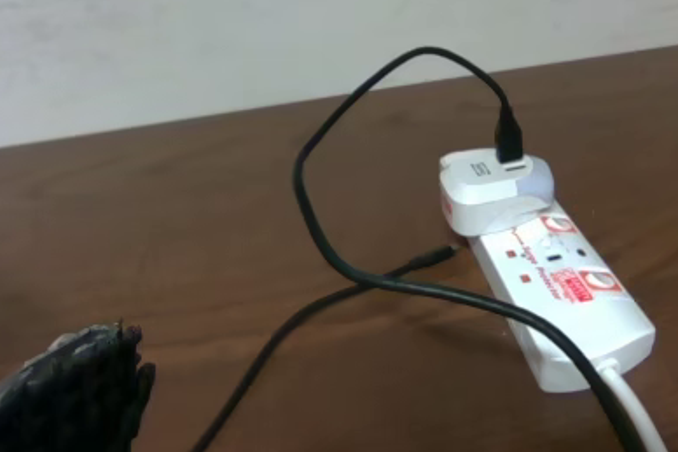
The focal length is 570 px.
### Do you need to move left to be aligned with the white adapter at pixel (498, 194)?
no

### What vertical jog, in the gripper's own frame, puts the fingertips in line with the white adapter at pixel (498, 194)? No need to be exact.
Move the gripper 8 cm down.

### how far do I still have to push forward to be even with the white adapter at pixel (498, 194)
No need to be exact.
About 23 cm along the axis.

